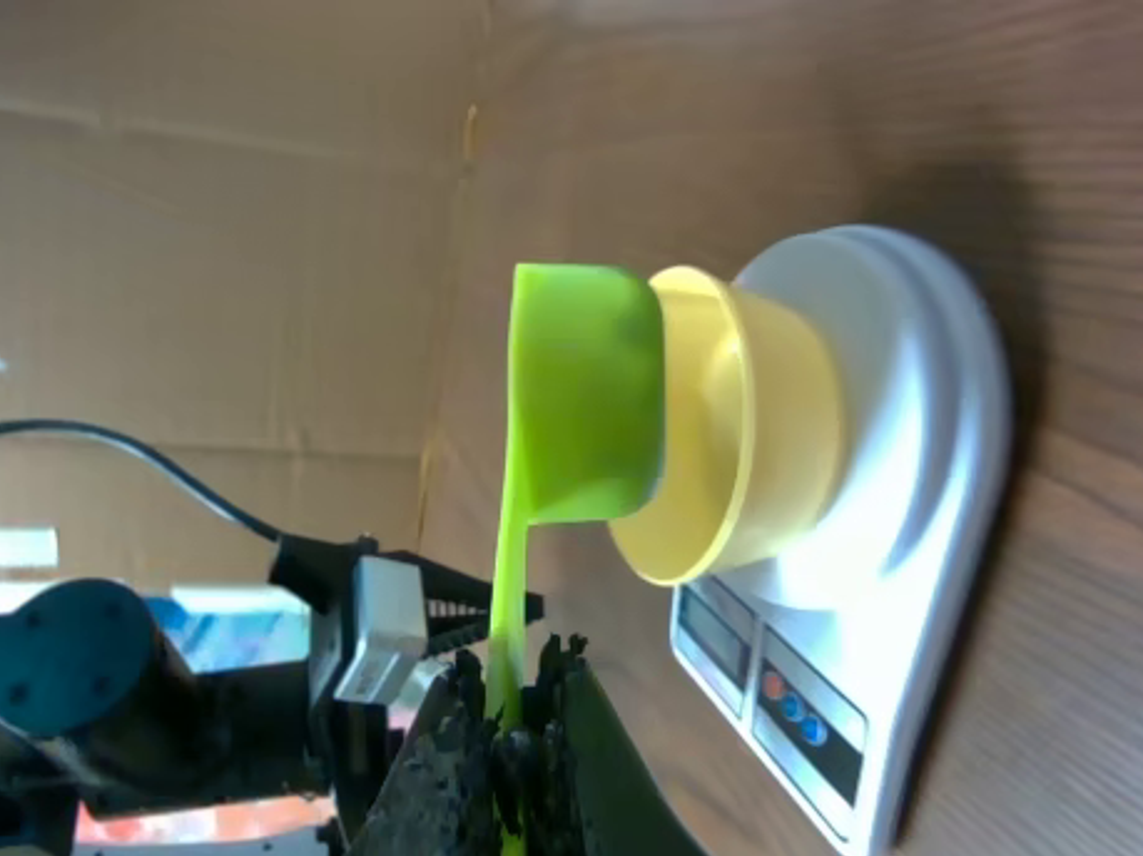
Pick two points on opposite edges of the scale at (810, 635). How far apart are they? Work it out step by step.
Actual size: about 21.9 cm
Edges: (789, 789), (898, 232)
Size in pixels = sqrt((898 - 789)^2 + (789 - 232)^2) = 568 px
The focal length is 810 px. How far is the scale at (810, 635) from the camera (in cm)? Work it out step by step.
Depth = focal length * actual size / size in pixels = 810 * 21.9 / 568 = 31.2 cm
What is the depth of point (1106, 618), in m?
0.223
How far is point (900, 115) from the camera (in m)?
0.311
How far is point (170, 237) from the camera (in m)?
0.968
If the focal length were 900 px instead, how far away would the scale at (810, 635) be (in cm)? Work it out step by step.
Depth = focal length * actual size / size in pixels = 900 * 21.9 / 568 = 34.7 cm
